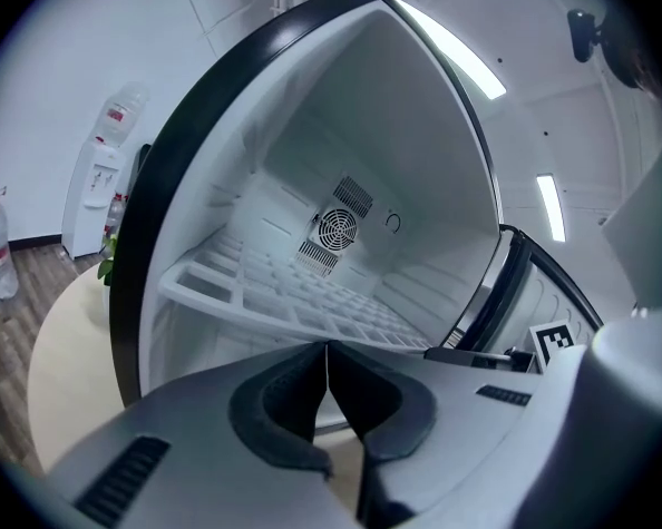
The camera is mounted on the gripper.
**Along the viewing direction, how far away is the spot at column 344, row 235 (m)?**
0.317

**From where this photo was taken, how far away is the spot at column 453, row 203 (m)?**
0.248

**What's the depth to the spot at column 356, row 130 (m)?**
0.212

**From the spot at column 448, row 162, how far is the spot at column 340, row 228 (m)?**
0.202

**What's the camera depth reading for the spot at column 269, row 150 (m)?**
0.214

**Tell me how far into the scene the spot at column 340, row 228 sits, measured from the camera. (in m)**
0.305

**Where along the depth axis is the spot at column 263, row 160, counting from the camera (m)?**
0.216

